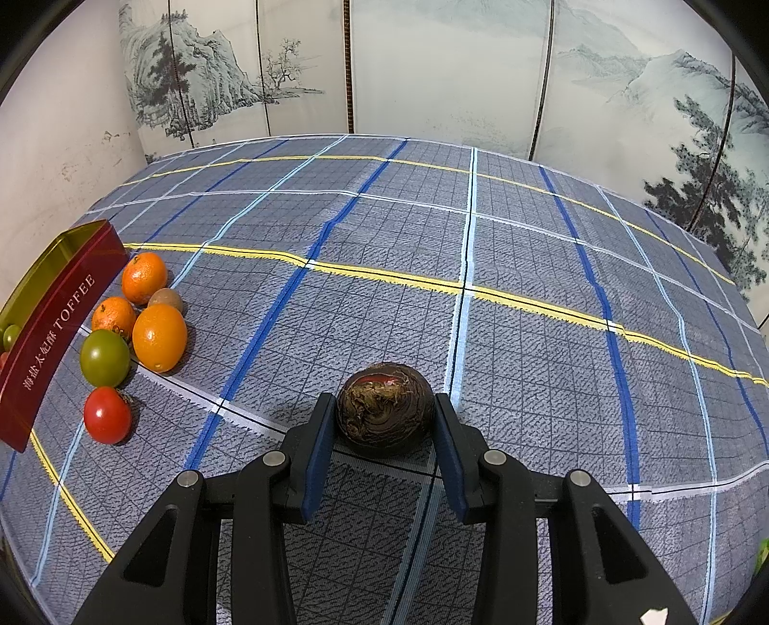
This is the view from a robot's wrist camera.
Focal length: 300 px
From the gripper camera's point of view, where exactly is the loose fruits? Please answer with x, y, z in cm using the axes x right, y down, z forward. (-11.5, 0.5, 12.1)
